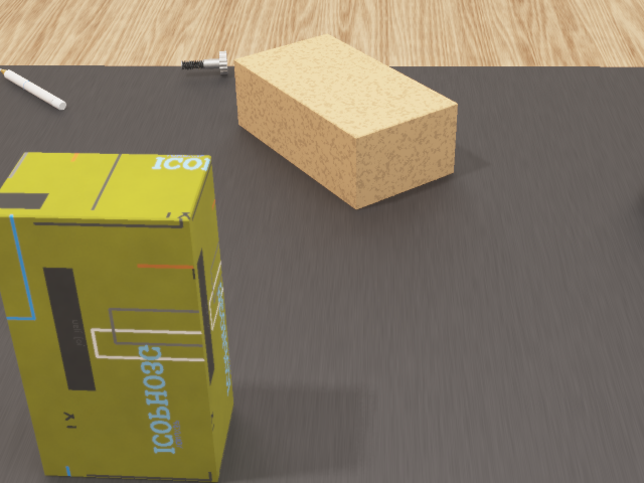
What distance separates the pen at pixel [34, 90] from the camera?

977 mm

What's the distance from my viewpoint to pixel [47, 196]?

483 mm

Depth check: is the box at pixel [117, 312] in front of the bolt at pixel [208, 63] from the camera's point of view?

yep

Pixel [54, 246] nearer to the lens than pixel [219, 425]?

yep

Say whether pixel [578, 194] is located less than 1000 mm from the camera that shot this.

yep

What's farther from the viewpoint: pixel [242, 390] or pixel [26, 345]?

pixel [242, 390]

How far into the scene is pixel [32, 399], counting from the camera?

533 mm

How far is pixel [32, 399] located from the box at pixel [117, 312]?

81 mm

